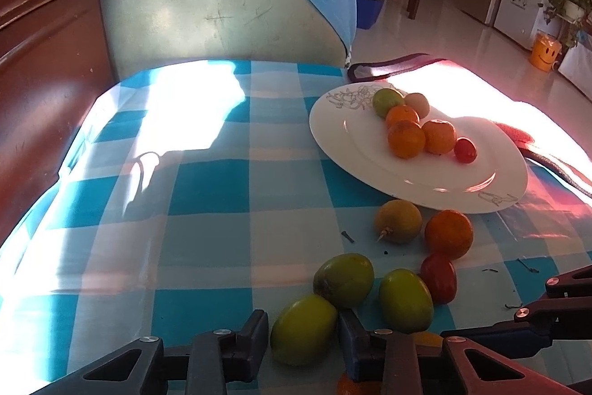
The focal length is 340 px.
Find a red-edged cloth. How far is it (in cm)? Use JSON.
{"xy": [566, 160], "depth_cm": 27.9}
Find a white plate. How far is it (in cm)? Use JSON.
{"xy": [350, 137], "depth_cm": 27.1}
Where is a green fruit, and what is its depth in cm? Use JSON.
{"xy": [302, 329], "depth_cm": 14.1}
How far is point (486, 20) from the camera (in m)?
2.22
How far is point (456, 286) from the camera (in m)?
0.18
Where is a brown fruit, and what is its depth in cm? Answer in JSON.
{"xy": [397, 220], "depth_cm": 19.8}
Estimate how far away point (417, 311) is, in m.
0.16
